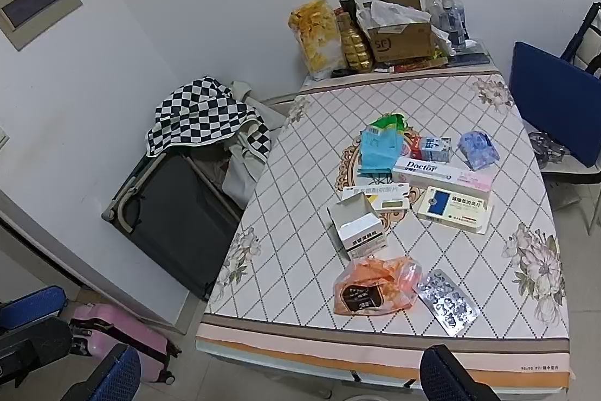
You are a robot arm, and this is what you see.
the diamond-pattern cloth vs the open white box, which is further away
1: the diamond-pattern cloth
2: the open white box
1
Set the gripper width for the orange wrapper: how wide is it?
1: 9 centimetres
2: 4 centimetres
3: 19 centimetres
1
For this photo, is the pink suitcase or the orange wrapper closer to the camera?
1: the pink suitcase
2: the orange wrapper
2
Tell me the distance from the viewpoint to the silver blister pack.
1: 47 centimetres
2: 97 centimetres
1
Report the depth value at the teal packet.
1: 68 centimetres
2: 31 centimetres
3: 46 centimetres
1
